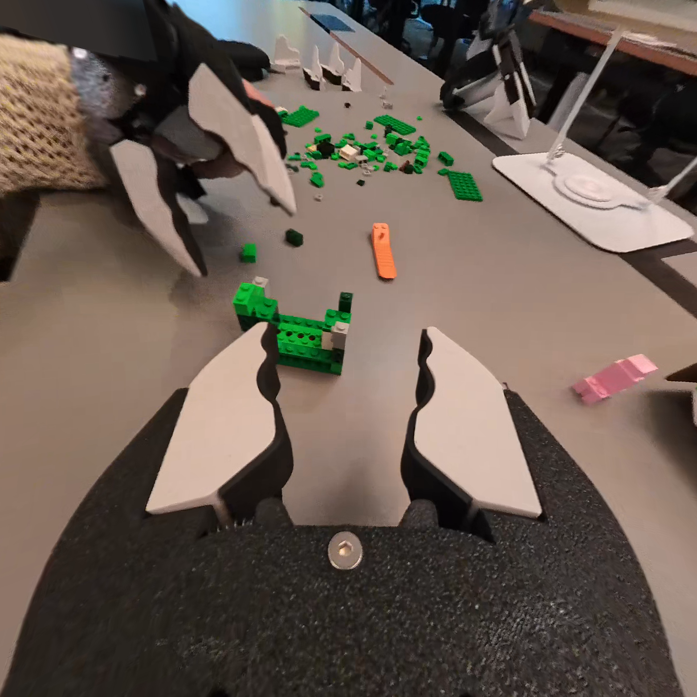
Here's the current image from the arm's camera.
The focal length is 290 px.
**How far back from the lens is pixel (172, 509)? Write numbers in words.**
fifty-nine millimetres

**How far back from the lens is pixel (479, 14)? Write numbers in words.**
two thousand five hundred fifty-one millimetres

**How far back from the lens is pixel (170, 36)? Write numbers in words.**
one hundred sixty-four millimetres

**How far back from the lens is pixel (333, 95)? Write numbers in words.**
five hundred twenty-six millimetres

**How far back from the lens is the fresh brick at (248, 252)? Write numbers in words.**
two hundred fifty-six millimetres

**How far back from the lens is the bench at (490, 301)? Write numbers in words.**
two hundred sixty-three millimetres

